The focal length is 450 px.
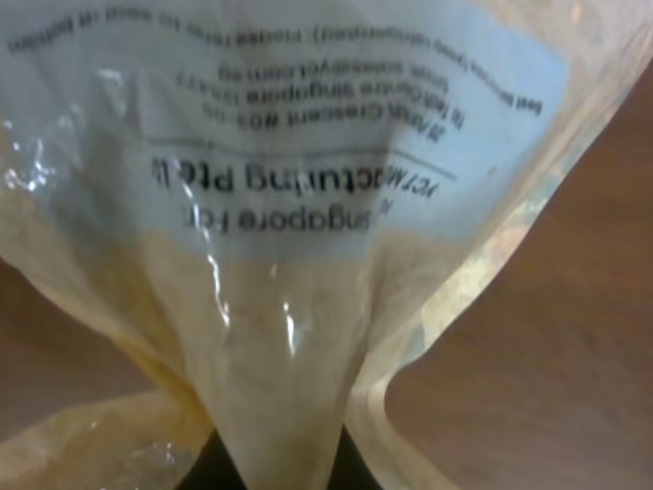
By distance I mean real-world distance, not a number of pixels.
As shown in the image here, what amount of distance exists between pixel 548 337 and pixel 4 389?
317 mm

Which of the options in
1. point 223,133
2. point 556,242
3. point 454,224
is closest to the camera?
point 223,133

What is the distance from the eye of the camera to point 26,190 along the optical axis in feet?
0.70

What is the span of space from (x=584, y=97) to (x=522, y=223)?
7.2cm

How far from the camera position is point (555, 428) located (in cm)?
23.3

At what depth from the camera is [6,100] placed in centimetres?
21.7

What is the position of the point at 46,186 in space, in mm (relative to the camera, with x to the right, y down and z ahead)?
(-141, -30, 212)

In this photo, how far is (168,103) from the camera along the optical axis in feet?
0.65

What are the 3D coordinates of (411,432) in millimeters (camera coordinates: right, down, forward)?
(44, 97, 238)

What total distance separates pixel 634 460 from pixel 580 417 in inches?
1.12

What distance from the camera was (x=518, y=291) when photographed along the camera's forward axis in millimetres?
244

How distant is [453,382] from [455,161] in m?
0.11

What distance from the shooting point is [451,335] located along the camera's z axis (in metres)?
0.24

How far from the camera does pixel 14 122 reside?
21.7 cm

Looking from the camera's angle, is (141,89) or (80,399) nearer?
(141,89)

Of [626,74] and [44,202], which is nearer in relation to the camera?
[44,202]

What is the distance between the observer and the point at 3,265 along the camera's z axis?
27.3cm

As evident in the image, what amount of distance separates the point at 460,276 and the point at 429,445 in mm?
88

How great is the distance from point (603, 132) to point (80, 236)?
0.28 meters

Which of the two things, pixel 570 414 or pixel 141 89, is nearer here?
pixel 141 89

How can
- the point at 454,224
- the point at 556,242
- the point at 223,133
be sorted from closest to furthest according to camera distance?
the point at 223,133, the point at 454,224, the point at 556,242

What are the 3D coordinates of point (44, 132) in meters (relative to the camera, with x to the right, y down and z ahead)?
(-0.142, -0.057, 0.213)

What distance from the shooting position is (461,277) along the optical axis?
24.1 cm
